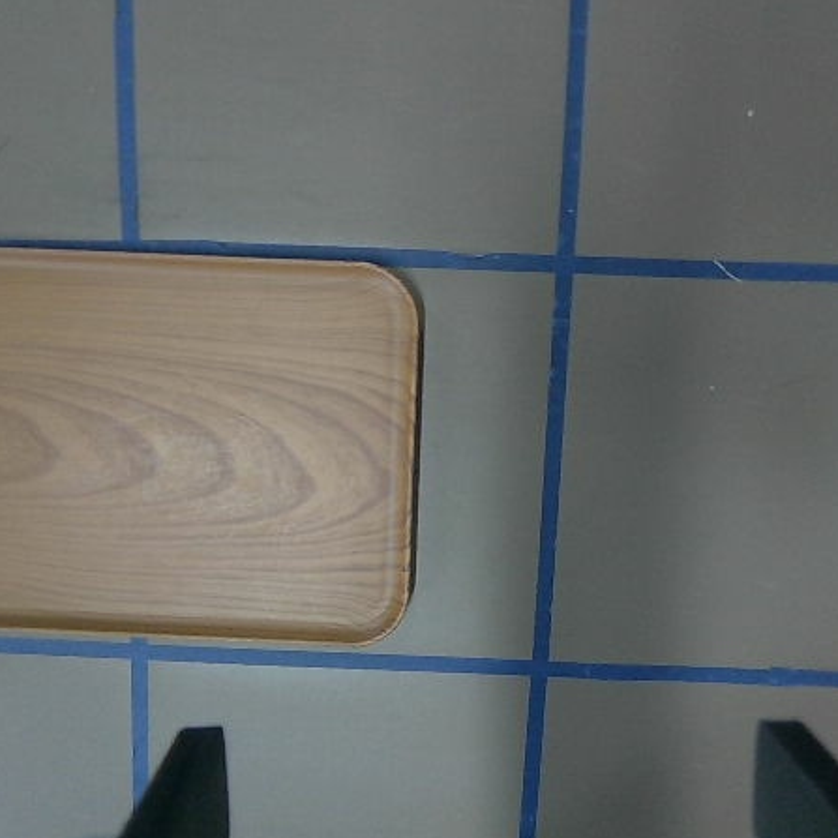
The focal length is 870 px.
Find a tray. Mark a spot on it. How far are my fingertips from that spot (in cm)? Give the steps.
Where the fingertips would meet: at (484, 745), depth ≈ 16.0 cm
Tray: at (164, 445), depth ≈ 50.3 cm
Forward = object depth - fingertip depth = 50.3 - 16.0 = 34.3 cm
Right of the fingertips ≈ -16.1 cm
Down from the fingertips ≈ -4.9 cm
Total distance = √(forward² + right² + down²) = √(34.3² + (-16.1)² + (-4.9)²) = 38.2 cm
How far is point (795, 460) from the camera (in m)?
0.503
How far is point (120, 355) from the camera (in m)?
0.495
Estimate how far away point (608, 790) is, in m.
0.539
